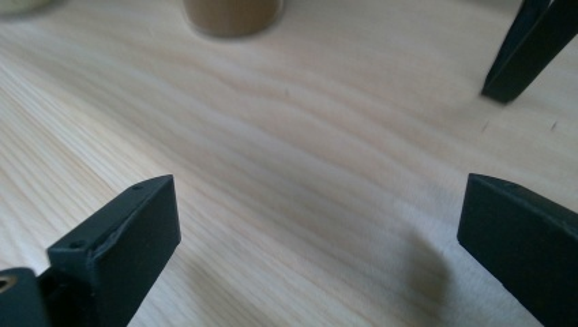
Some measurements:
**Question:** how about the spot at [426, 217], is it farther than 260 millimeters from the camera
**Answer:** No

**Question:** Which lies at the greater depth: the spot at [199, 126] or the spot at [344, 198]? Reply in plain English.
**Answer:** Looking at the spot at [199, 126] and the spot at [344, 198], the one further back is the spot at [199, 126].

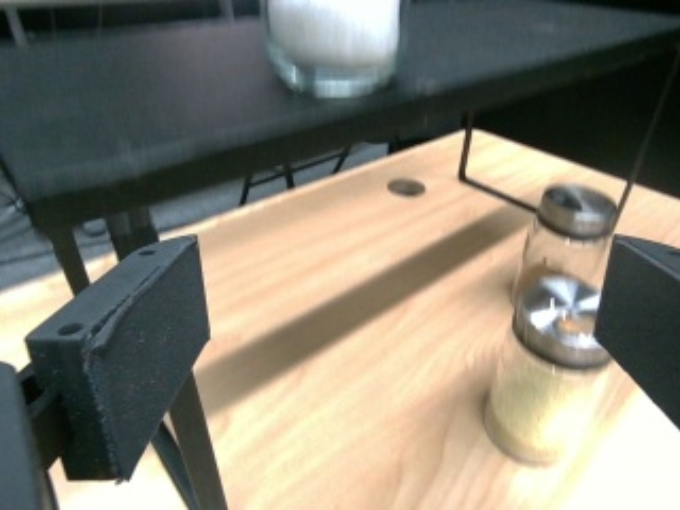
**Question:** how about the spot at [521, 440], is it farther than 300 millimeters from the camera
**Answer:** No

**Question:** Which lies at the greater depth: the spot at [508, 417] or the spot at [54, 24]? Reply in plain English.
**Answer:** Looking at the spot at [508, 417] and the spot at [54, 24], the one further back is the spot at [54, 24].

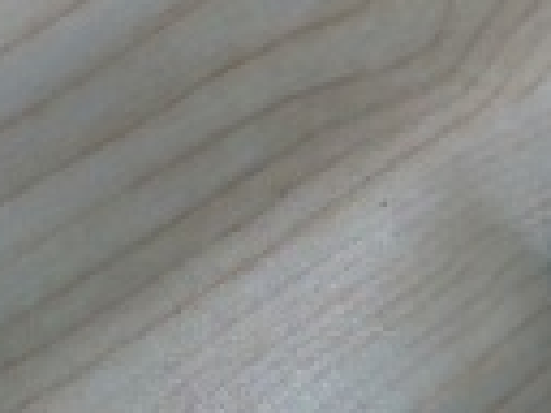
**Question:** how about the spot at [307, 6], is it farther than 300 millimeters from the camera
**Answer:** No

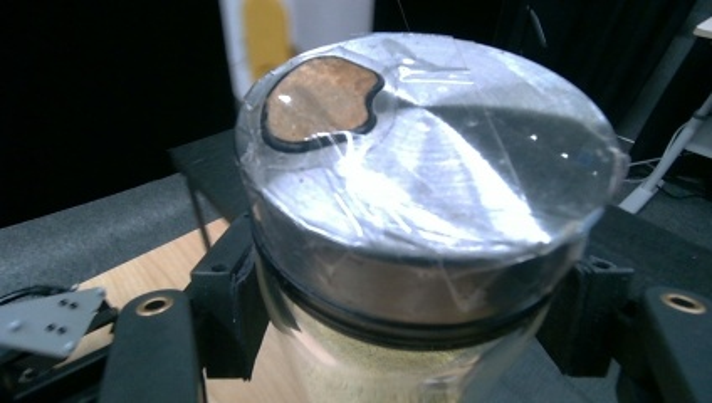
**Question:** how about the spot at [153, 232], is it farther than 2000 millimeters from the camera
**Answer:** No

